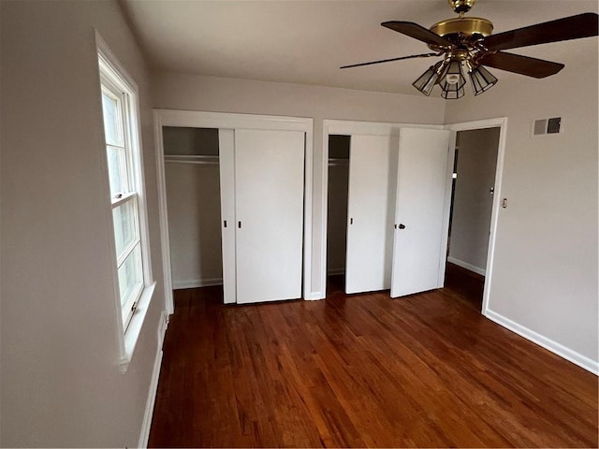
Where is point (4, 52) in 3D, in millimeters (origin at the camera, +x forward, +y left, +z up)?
(694, 615, 358)

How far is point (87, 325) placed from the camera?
1091 millimetres

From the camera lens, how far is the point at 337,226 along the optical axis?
4645 millimetres

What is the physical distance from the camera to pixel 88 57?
1206mm

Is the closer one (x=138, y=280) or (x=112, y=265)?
(x=112, y=265)

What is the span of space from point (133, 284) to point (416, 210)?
118 inches

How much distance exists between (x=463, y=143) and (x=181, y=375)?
16.0 ft

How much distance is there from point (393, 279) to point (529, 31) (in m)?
2.94

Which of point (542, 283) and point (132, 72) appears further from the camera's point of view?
point (542, 283)

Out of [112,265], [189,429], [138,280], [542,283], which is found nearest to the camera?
[112,265]

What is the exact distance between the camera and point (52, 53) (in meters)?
0.92

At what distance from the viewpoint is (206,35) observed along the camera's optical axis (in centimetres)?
214

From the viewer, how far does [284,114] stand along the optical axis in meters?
3.42

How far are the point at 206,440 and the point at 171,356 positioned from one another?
97cm

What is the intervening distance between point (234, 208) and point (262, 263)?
0.68 meters

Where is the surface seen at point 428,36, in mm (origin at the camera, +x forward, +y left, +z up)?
(1417, -547, 798)

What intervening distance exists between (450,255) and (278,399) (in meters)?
4.23

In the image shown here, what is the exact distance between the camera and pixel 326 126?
3.57 metres

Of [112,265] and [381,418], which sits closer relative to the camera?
[112,265]

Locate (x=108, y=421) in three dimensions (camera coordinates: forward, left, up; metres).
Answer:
(1.24, 0.71, -0.73)

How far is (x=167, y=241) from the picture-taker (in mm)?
3338

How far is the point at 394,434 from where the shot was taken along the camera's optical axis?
6.39ft

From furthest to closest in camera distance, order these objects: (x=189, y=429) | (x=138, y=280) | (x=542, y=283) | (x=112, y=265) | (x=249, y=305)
(x=249, y=305), (x=542, y=283), (x=138, y=280), (x=189, y=429), (x=112, y=265)
